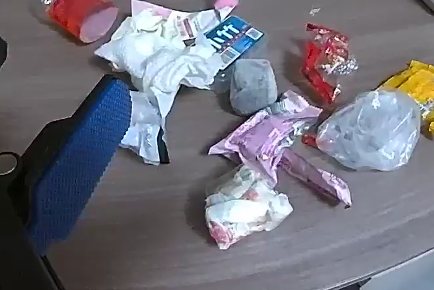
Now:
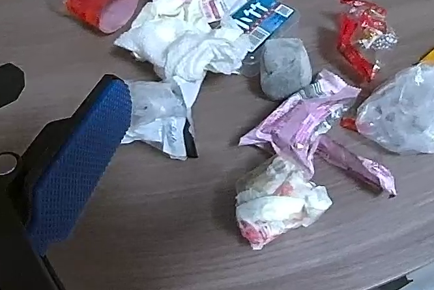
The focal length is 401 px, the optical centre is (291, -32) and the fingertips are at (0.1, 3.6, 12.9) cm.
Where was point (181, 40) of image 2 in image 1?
[158, 54]
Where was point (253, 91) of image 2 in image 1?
[222, 106]
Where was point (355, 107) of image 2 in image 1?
[316, 125]
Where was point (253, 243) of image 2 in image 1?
[220, 242]
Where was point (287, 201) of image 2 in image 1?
[252, 205]
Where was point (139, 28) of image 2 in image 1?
[119, 40]
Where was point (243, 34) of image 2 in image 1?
[215, 53]
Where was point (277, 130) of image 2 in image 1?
[244, 141]
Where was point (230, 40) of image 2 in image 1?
[204, 57]
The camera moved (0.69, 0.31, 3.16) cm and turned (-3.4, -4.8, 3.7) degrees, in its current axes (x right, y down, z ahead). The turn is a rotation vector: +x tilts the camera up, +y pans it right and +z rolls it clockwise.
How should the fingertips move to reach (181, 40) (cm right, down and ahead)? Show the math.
Match in image 1: (158, 54)
Lens distortion: too large to triangulate
Depth by eye ≈ 32.8 cm
Right of the camera ≈ -9.3 cm
Down from the camera ≈ 6.1 cm
Offset = (right, down, depth) - fingertips = (-9.3, 6.1, 32.8) - (0.1, 3.6, 12.9) = (-9.4, 2.5, 19.9) cm
Between the fingers? no
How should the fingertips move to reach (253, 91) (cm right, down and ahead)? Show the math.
Match in image 1: (222, 106)
Lens distortion: too large to triangulate
Depth by eye ≈ 35.7 cm
Right of the camera ≈ -3.4 cm
Down from the camera ≈ 11.3 cm
Offset = (right, down, depth) - fingertips = (-3.4, 11.3, 35.7) - (0.1, 3.6, 12.9) = (-3.5, 7.7, 22.8) cm
Between the fingers? no
